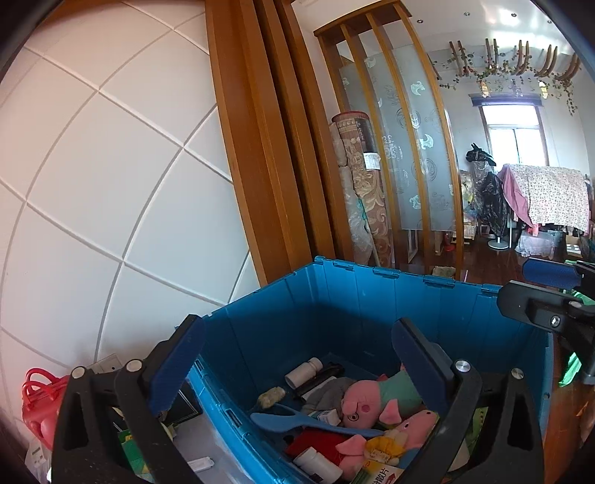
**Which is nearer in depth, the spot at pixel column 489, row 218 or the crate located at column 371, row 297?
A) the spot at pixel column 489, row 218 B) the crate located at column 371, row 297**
B)

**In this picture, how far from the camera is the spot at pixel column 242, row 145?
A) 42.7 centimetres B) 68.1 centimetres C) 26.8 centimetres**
B)

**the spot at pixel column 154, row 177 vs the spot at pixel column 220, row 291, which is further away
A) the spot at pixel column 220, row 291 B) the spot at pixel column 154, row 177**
A)

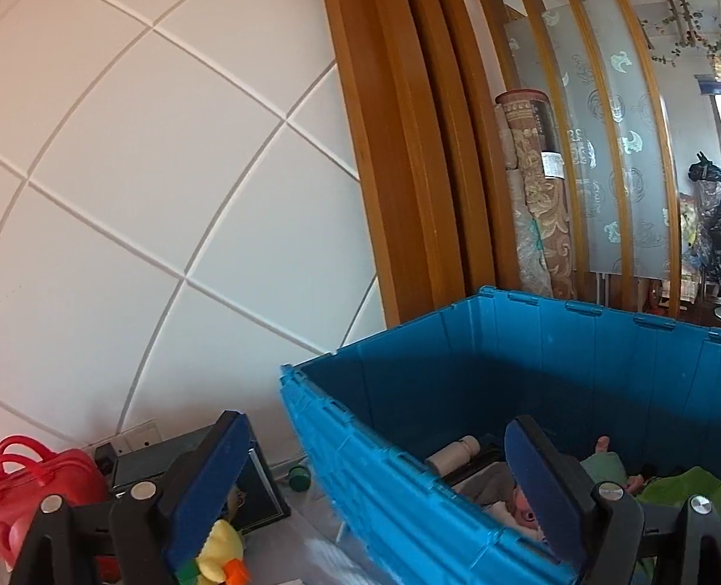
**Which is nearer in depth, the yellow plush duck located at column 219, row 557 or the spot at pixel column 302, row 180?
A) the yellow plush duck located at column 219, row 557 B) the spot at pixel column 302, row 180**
A)

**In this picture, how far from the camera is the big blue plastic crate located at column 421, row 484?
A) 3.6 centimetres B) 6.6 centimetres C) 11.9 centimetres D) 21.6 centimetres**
D)

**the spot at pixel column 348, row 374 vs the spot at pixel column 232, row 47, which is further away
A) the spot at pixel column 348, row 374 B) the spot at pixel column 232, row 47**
B)

